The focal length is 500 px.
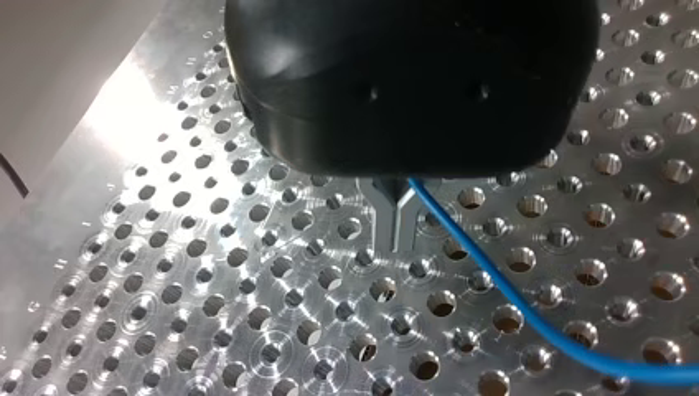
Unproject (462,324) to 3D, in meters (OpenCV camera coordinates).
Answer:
(0.033, 0.034, 0.153)

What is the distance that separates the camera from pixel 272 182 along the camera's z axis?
0.206 m

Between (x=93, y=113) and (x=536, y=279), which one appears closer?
(x=536, y=279)

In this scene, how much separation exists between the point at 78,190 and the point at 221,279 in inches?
4.00

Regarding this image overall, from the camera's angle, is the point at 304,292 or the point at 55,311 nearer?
the point at 304,292

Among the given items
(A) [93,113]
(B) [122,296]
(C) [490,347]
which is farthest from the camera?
(A) [93,113]

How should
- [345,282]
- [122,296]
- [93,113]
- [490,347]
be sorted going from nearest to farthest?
[490,347], [345,282], [122,296], [93,113]

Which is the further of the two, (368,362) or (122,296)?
(122,296)

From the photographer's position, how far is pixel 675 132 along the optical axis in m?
0.164

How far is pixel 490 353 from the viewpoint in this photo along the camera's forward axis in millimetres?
147

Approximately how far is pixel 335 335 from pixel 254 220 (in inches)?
2.40

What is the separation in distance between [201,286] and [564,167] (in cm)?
13.7

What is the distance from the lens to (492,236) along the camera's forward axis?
164mm

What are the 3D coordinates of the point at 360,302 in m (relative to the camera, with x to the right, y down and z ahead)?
(0.002, 0.030, 0.167)

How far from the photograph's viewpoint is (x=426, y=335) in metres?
0.155

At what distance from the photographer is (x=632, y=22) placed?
19.1 centimetres

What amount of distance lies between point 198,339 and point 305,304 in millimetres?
41

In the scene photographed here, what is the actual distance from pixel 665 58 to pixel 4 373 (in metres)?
0.275

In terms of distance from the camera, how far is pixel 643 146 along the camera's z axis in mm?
165

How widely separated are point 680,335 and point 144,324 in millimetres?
175

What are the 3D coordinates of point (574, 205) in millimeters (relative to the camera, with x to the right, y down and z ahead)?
(70, -3, 161)

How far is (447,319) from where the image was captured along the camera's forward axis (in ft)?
0.510

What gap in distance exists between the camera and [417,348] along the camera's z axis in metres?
0.154
